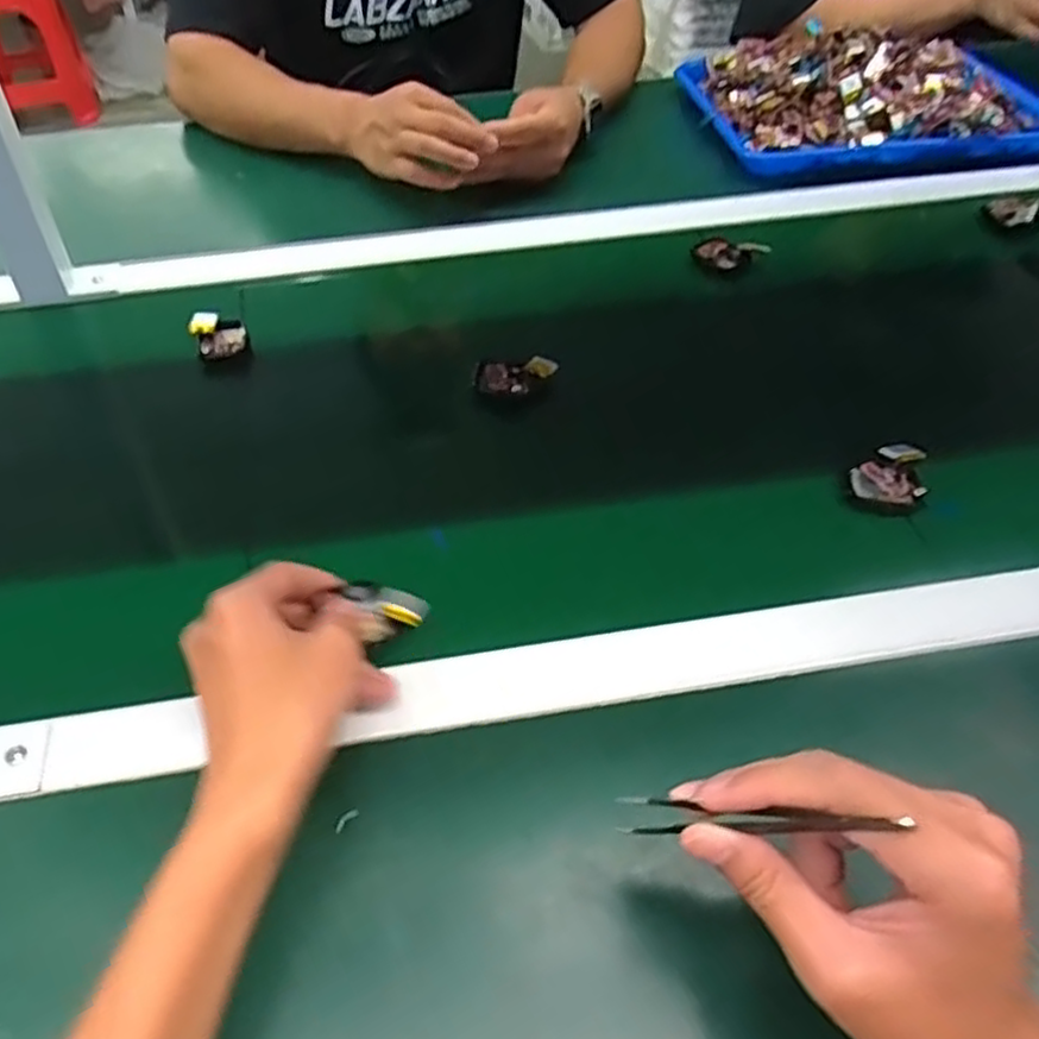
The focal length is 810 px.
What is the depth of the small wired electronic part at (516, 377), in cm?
58.7
